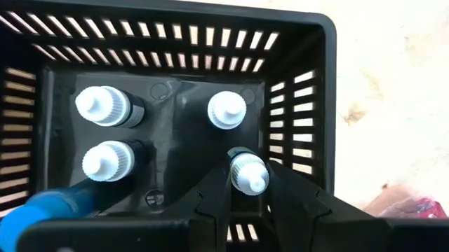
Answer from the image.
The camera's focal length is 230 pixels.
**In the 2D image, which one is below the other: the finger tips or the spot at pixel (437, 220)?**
the spot at pixel (437, 220)

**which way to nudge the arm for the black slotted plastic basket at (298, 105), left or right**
right

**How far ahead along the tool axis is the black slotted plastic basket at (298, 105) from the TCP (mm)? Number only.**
18

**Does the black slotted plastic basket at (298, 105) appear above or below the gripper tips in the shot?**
above

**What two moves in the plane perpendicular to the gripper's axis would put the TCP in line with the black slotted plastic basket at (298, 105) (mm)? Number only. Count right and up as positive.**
27, 26

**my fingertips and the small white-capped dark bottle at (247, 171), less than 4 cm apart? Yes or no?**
yes

